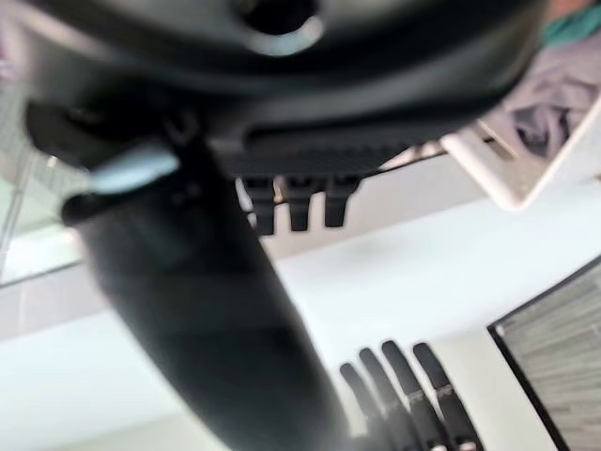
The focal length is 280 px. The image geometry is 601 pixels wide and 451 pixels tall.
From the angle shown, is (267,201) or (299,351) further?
(267,201)

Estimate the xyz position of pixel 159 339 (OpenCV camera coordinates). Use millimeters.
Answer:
(-30, 23, 61)

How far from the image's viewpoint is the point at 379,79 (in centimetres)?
5.3

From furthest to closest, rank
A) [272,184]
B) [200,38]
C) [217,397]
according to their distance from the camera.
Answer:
1. [272,184]
2. [217,397]
3. [200,38]

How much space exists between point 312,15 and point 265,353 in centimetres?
6.9

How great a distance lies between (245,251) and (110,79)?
4.0 cm

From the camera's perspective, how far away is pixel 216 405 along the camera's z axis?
0.226 feet

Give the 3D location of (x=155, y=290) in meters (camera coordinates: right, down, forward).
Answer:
(-0.030, 0.011, 0.058)

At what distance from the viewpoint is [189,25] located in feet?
0.15

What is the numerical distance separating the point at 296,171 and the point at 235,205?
30mm

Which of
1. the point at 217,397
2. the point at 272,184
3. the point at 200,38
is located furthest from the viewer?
the point at 272,184

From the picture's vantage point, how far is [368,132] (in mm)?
64

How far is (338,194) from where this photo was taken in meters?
0.16

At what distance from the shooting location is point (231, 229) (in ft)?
0.20

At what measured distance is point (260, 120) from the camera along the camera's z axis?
59 millimetres

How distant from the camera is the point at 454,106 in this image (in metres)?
0.06

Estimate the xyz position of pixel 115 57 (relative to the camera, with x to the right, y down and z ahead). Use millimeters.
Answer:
(-30, -29, 46)

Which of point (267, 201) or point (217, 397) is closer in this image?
point (217, 397)

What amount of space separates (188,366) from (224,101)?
57 millimetres

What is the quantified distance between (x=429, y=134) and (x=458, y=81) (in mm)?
14

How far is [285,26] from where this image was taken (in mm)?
47

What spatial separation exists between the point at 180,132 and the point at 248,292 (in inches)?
1.43
